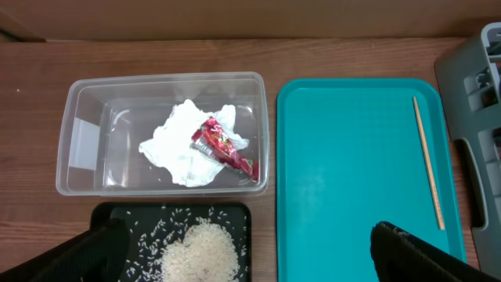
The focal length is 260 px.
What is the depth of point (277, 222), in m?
0.441
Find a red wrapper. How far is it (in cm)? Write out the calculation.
Position in the image: (213, 143)
Edge pixels: (199, 127), (247, 175)
Size in pixels = √((247 − 199)² + (175 − 127)²) = 68 px
True size ≈ 11.9 cm
Depth = focal length × true size ÷ size in pixels = 260 × 11.9 ÷ 68 = 45.5 cm
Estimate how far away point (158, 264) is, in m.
0.436
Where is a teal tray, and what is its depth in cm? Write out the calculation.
Position in the image: (352, 176)
Edge pixels: (277, 180), (452, 180)
Size in pixels = 452 − 277 = 175 px
True size ≈ 30.4 cm
Depth = focal length × true size ÷ size in pixels = 260 × 30.4 ÷ 175 = 45.2 cm
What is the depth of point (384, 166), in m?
0.460
